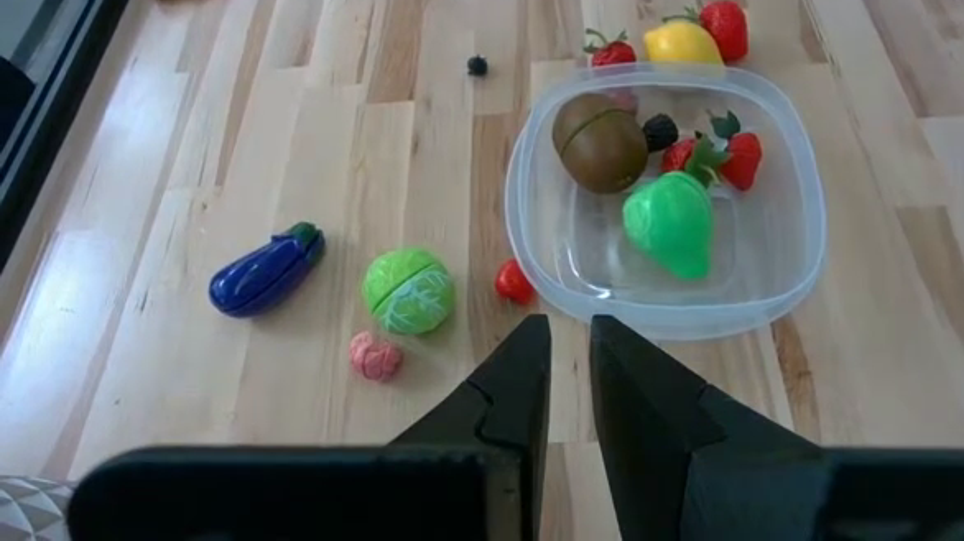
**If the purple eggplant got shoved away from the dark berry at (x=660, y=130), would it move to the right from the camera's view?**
No

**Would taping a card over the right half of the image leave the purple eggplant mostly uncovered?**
Yes

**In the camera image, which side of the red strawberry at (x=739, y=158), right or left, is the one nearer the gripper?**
Left

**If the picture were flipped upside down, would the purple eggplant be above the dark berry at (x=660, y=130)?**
Yes

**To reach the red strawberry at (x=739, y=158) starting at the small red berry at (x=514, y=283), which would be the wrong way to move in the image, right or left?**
Left

